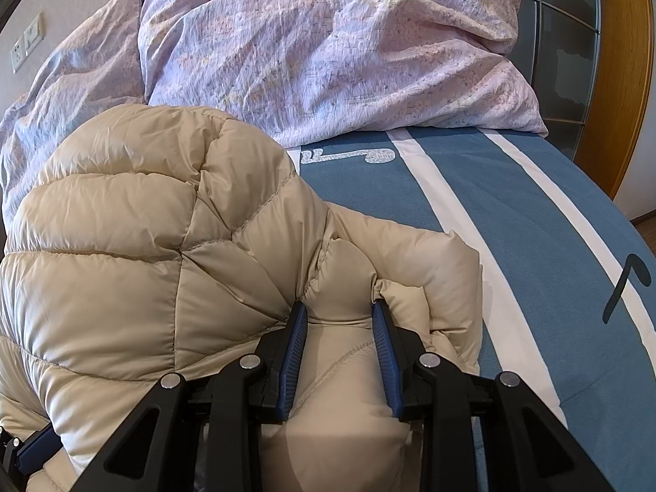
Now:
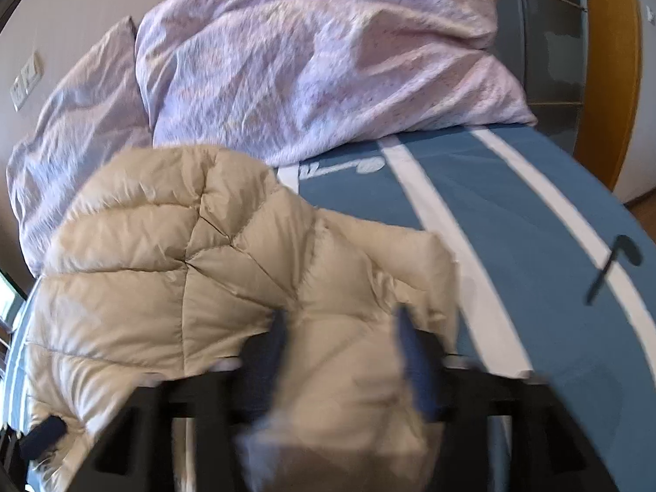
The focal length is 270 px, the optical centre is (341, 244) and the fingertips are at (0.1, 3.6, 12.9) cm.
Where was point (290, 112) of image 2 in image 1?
[298, 91]
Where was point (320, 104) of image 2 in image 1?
[332, 86]
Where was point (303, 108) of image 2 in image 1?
[313, 88]
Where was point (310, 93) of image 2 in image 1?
[322, 72]
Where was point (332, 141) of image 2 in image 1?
[340, 126]
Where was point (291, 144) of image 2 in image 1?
[294, 126]
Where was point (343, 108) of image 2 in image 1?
[355, 93]
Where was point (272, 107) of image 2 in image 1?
[280, 84]
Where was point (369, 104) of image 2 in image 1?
[384, 92]
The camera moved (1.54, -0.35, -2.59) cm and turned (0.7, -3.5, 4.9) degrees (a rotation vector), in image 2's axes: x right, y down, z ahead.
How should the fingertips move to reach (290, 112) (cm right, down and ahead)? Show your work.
Same point in image 1: (298, 91)
Lens distortion: too large to triangulate
Depth by eye ≈ 29.4 cm
Right of the camera ≈ -6.2 cm
Down from the camera ≈ -15.9 cm
From the fingertips = (right, down, depth) − fingertips = (-6.2, -15.9, 29.4) − (0.1, 3.6, 12.9) = (-6.3, -19.5, 16.5) cm
Between the fingers? no
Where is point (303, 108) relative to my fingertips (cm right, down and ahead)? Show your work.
Same point in image 1: (313, 88)
Lens distortion: too large to triangulate
Depth by eye ≈ 28.8 cm
Right of the camera ≈ -4.5 cm
Down from the camera ≈ -16.0 cm
From the fingertips = (right, down, depth) − fingertips = (-4.5, -16.0, 28.8) − (0.1, 3.6, 12.9) = (-4.6, -19.6, 15.9) cm
Between the fingers? no
